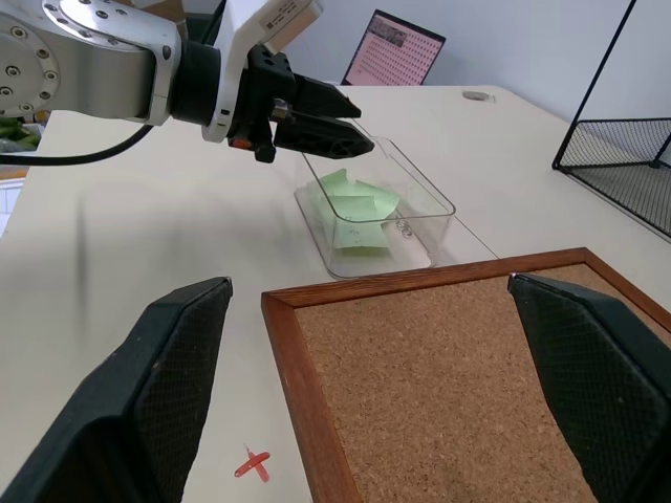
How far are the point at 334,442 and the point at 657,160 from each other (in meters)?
0.64

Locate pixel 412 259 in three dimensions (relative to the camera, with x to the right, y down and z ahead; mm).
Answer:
(68, 5, 345)

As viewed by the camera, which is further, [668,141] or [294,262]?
[668,141]

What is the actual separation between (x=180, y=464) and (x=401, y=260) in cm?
28.6

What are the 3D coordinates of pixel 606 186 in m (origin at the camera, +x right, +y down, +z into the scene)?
(0.342, -0.083, 0.507)

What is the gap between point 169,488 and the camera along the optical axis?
0.218 ft

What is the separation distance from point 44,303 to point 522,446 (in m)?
0.30

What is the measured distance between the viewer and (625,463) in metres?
0.06

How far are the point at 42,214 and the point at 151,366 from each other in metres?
0.35

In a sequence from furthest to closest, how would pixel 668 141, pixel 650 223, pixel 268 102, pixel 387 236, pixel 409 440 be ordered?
pixel 668 141, pixel 650 223, pixel 387 236, pixel 268 102, pixel 409 440

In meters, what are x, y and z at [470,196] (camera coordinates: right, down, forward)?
(0.152, -0.062, 0.448)

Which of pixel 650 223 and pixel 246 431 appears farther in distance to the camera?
pixel 650 223

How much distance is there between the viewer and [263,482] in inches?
7.82

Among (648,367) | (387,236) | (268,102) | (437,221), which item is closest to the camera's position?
(648,367)

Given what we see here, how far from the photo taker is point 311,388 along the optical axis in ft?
0.75

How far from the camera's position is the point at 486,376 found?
0.25 m

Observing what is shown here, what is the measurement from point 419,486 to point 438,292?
0.465 ft

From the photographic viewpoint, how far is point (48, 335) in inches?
9.87

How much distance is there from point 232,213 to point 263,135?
0.12m

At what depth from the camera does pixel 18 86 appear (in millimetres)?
211

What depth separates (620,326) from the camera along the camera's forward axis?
0.07 metres

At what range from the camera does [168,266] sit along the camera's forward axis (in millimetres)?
309

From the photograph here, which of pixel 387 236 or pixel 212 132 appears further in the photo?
pixel 387 236
